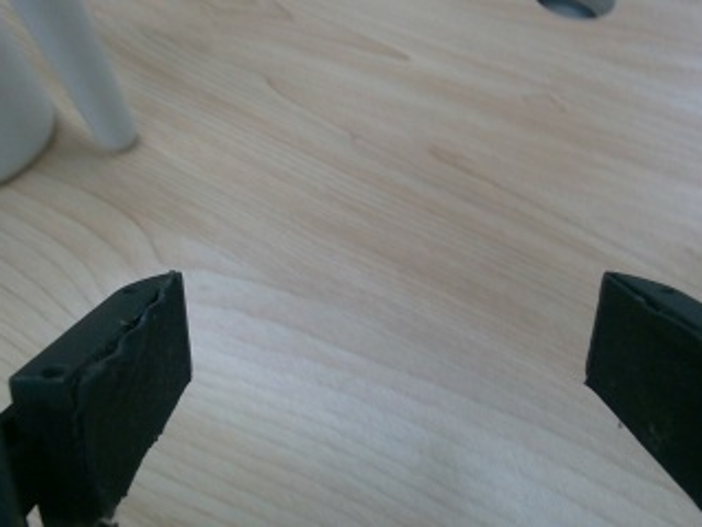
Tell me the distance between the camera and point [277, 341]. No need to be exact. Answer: Somewhere near 18 cm.
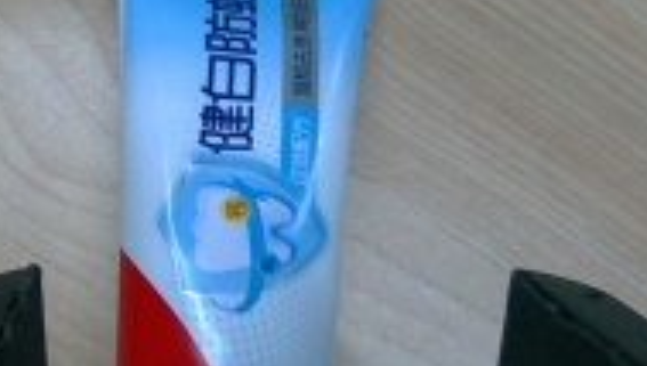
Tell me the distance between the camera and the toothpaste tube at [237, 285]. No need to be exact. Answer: Somewhere near 13 cm.
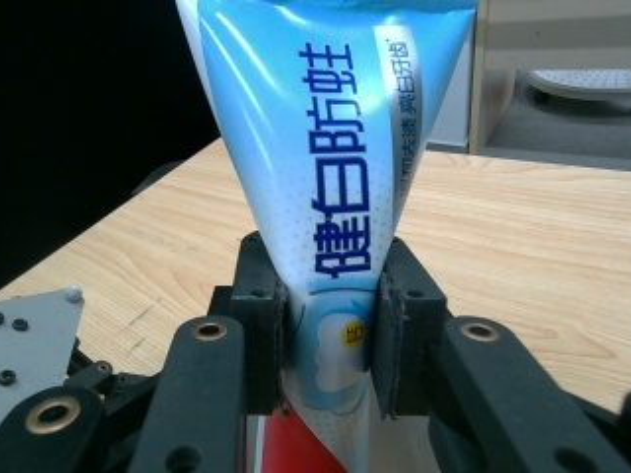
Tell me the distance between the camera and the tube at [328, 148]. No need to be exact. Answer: Somewhere near 8 cm.
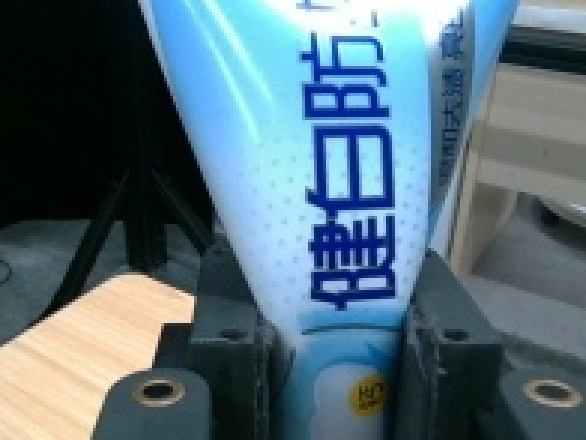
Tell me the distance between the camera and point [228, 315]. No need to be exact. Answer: Somewhere near 8 cm.
